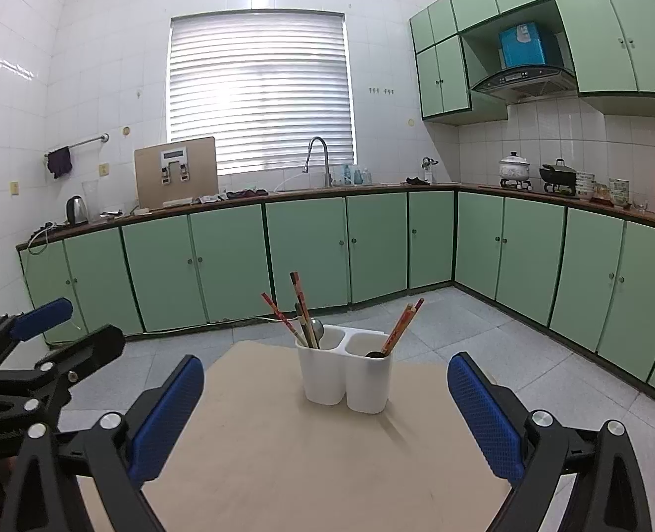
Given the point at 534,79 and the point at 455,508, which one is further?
the point at 534,79

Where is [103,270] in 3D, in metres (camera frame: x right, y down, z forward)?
(-1.353, 0.026, 1.483)

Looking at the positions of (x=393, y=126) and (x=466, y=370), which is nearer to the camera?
(x=466, y=370)

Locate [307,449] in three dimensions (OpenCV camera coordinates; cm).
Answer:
(-2.9, 27.0, 39.0)

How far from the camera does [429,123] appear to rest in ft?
7.984

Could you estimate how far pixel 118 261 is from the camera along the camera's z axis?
1.505 meters

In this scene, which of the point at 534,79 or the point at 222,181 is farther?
the point at 222,181

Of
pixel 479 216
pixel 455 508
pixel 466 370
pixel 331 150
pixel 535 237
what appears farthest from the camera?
pixel 331 150

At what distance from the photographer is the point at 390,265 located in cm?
201.1

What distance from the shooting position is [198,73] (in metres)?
1.809

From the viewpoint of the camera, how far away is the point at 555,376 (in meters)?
1.076

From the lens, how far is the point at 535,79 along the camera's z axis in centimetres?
120.6

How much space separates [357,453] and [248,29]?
264.6 centimetres

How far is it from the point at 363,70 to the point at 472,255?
5.632 ft

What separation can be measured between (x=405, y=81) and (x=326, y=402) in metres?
2.661

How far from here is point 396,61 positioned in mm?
2194

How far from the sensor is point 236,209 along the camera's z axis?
5.409ft

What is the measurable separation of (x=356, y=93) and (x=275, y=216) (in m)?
1.321

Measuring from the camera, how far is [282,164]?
2.185m

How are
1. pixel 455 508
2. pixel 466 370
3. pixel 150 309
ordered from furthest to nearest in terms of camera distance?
1. pixel 150 309
2. pixel 455 508
3. pixel 466 370

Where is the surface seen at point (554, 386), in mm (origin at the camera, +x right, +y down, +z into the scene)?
(1032, 542, 1020)

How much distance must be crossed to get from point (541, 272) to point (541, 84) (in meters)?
1.176

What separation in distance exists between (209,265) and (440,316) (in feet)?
4.704
